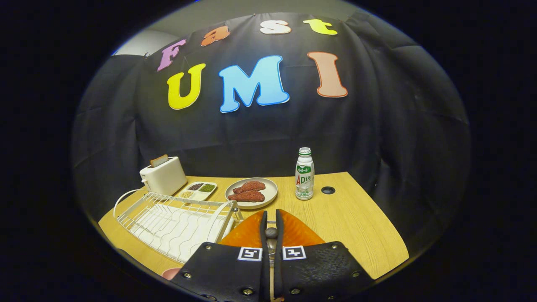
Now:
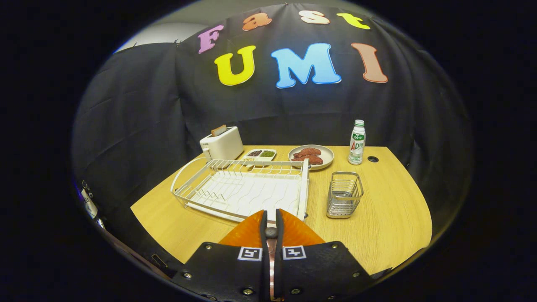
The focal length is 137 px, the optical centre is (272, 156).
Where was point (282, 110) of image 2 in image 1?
[224, 138]
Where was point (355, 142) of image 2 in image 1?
[301, 175]
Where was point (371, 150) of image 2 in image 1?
[327, 179]
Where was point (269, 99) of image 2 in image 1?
[213, 125]
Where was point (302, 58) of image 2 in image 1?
[248, 75]
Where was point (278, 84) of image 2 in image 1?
[222, 108]
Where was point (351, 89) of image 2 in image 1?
[302, 108]
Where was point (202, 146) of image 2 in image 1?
[141, 176]
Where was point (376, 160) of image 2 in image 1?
[332, 191]
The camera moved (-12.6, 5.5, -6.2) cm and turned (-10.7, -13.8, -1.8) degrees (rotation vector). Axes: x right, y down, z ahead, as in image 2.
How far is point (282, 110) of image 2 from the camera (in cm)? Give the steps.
Match in image 1: (224, 138)
Lens distortion: too large to triangulate
Depth by eye: about 69.9 cm
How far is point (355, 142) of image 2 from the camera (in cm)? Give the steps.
Match in image 1: (301, 175)
Lens distortion: too large to triangulate
Depth by eye: about 44.0 cm
